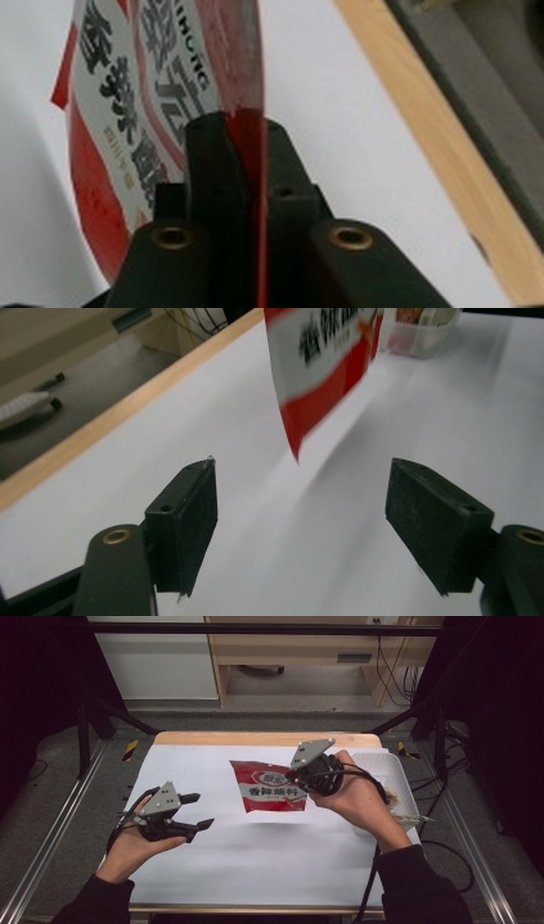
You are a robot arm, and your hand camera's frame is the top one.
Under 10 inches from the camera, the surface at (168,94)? Yes
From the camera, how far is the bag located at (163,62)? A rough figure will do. 5 inches
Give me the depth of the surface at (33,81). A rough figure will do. 12 inches
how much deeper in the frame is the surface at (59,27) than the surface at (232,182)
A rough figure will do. 10 inches
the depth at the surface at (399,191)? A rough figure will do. 17 inches
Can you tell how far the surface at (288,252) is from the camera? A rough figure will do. 3 inches
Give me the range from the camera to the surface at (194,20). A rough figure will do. 4 inches
